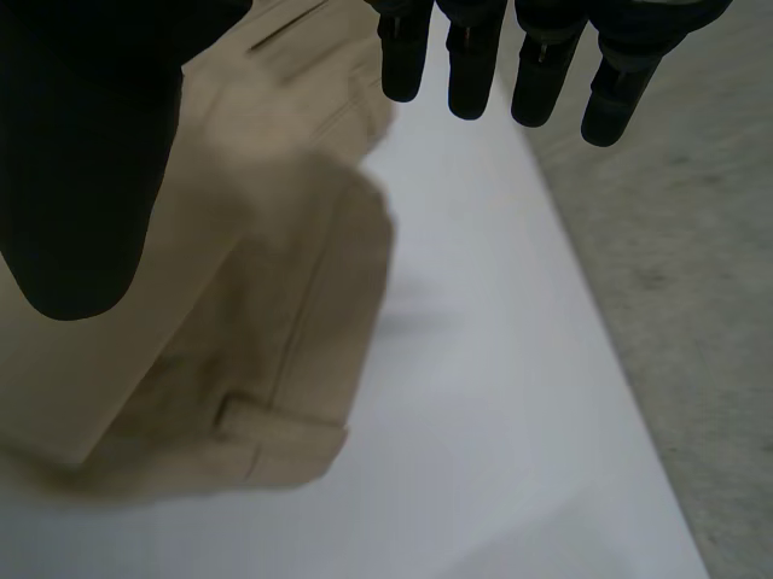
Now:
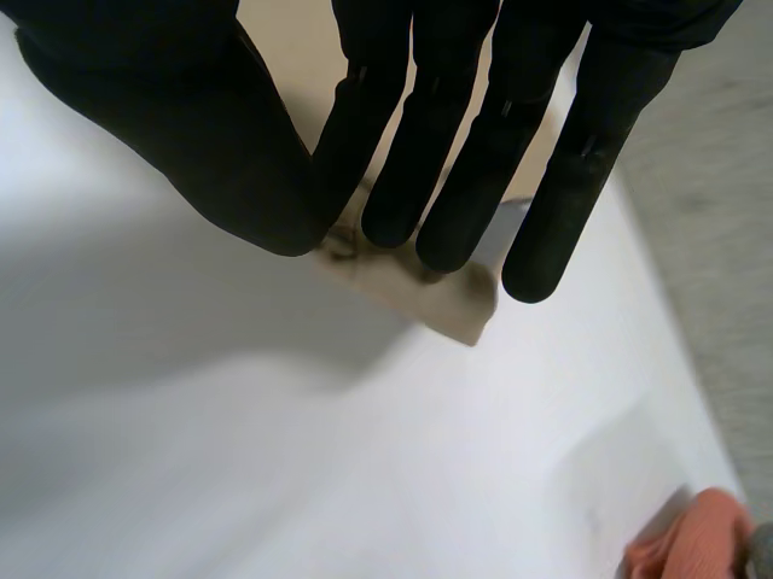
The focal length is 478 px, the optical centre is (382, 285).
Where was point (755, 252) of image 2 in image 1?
[720, 334]
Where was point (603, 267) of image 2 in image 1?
[543, 342]
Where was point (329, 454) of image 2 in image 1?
[59, 545]
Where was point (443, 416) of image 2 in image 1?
[263, 504]
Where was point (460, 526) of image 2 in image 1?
out of view
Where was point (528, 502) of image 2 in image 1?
out of view
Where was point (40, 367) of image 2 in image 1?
out of view
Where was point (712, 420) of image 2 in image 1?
[688, 526]
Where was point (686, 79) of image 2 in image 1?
[639, 154]
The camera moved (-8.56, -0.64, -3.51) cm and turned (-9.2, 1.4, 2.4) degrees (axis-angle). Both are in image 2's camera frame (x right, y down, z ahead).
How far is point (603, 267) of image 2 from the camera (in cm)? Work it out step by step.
In image 1: (543, 342)
Lens distortion: small
Corrected for the turn = (543, 342) rotated by (9.2, -1.4, -2.4) degrees = (530, 258)
Shift in x = 530 - 603 = -73 px
Pixels from centre = 530 - 382 = 148 px
Depth = (focal length * move right - pixels from centre * move ahead) / shift = (478 * (-8.56) - 148 * (-3.51)) / (-73) = (-4091.68 - (-519.48)) / (-73) = -3572.2 / (-73) = 48.9 cm
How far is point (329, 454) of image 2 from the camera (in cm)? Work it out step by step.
In image 1: (59, 545)
Lens distortion: small
Corrected for the turn = (59, 545) rotated by (9.2, -1.4, -2.4) degrees = (75, 468)
Shift in x = 75 - 329 = -254 px
Pixels from centre = 75 - 382 = -307 px
Depth = (focal length * move right - pixels from centre * move ahead) / shift = (478 * (-8.56) - (-307) * (-3.51)) / (-254) = (-4091.68 - 1077.57) / (-254) = -5169.25 / (-254) = 20.4 cm
